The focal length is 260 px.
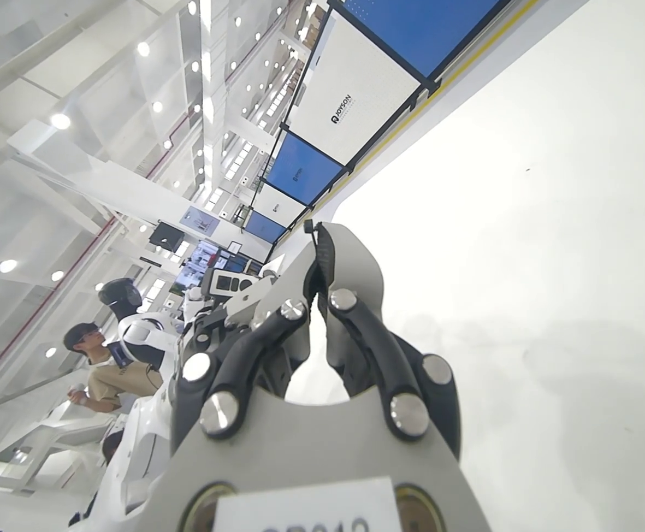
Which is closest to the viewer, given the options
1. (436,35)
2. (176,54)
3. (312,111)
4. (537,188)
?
(537,188)

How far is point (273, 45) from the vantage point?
6.05m

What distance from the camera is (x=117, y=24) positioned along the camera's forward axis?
3595mm

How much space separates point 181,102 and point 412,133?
619.8cm

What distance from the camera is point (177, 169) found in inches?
244.25

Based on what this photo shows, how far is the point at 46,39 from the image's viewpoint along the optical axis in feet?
10.49

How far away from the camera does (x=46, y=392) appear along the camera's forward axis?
5931mm

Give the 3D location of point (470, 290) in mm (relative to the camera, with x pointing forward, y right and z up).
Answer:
(240, 145, -21)

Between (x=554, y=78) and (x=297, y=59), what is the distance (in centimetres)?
822.9

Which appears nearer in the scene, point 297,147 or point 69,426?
point 297,147

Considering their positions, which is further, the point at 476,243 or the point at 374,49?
the point at 374,49

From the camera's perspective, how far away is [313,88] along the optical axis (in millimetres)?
2153

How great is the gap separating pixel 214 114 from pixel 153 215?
10.366 ft

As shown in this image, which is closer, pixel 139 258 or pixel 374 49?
pixel 374 49

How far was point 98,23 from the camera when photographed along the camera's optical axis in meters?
3.51

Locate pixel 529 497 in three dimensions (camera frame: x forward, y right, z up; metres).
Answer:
(0.151, 0.119, -0.131)

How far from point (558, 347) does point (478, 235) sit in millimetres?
127

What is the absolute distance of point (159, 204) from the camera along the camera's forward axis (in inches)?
185.82

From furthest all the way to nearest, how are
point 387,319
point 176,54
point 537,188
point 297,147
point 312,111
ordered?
point 176,54 → point 297,147 → point 312,111 → point 387,319 → point 537,188

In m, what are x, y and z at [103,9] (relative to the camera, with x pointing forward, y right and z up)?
(3.531, -3.531, 4.154)

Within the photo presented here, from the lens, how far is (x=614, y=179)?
170 millimetres

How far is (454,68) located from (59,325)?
29.408 ft

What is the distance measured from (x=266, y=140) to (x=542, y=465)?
7362 mm
